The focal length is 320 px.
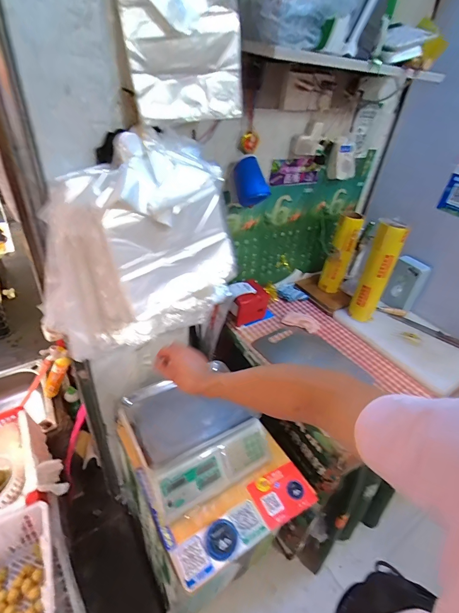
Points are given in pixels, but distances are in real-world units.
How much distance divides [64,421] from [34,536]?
44.1 centimetres

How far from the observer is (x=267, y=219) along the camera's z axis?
1132mm

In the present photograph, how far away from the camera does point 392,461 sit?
300mm

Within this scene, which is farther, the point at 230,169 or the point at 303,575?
the point at 303,575

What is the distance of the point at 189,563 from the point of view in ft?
2.424

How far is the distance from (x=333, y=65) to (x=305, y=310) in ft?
2.558

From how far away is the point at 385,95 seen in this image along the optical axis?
1021mm

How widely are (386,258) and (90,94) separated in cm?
91.6

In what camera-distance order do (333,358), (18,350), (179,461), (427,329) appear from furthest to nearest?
1. (18,350)
2. (427,329)
3. (333,358)
4. (179,461)

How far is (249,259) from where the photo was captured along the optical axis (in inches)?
46.13

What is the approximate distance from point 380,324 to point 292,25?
959mm

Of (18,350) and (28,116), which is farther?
(18,350)

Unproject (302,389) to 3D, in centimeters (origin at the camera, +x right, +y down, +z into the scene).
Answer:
(10.1, 11.6, 45.2)

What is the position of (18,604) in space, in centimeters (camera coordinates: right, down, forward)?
(-56.2, 79.2, 86.2)

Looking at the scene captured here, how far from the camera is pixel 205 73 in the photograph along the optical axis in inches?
23.79

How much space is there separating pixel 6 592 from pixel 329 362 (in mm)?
1130

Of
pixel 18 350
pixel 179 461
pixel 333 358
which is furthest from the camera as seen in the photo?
pixel 18 350

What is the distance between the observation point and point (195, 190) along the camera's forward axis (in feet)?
2.114

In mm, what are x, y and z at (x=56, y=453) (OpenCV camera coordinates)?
(-690, 585, 1288)

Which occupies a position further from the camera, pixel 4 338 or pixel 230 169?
pixel 4 338

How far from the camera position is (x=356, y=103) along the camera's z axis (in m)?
0.970

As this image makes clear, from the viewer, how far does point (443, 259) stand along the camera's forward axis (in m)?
1.151

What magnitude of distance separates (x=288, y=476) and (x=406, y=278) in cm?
81.5
